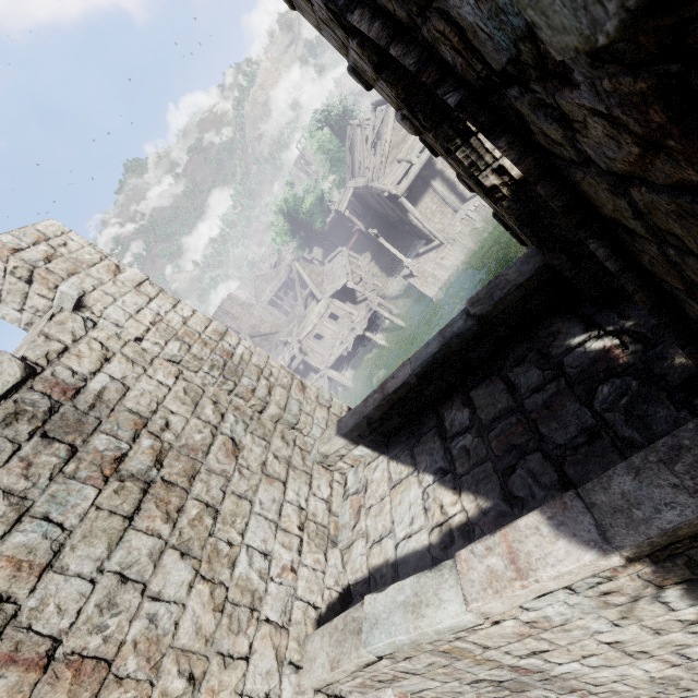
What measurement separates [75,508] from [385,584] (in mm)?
3805

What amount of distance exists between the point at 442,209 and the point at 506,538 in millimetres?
26581

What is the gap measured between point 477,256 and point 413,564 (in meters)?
21.8

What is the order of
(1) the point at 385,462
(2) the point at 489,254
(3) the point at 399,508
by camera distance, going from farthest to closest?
(2) the point at 489,254 > (1) the point at 385,462 > (3) the point at 399,508

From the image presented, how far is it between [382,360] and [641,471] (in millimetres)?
24394

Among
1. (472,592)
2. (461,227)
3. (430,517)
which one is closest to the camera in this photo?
(472,592)

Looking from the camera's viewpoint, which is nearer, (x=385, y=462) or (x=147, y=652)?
(x=147, y=652)

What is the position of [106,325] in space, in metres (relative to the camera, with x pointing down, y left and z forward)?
(-0.37, 3.84, 5.52)

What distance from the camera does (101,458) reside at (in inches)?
171

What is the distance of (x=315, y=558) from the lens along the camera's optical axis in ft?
17.6

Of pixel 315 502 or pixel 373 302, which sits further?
pixel 373 302

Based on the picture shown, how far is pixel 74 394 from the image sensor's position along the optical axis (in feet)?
15.1

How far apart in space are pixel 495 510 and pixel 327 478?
346 cm

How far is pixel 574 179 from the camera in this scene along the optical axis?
1.59 metres

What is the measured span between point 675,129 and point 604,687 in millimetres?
5511

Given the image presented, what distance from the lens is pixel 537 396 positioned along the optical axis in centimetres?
427

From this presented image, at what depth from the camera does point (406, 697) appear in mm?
3984

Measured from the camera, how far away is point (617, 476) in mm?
2457

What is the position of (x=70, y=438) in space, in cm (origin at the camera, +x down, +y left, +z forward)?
(109, 339, 424)

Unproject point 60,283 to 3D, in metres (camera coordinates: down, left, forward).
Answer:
(-0.98, 4.27, 5.17)

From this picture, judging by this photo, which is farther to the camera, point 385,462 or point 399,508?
point 385,462

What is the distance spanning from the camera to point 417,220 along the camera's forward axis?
84.4 feet

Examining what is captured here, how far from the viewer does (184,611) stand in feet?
12.9
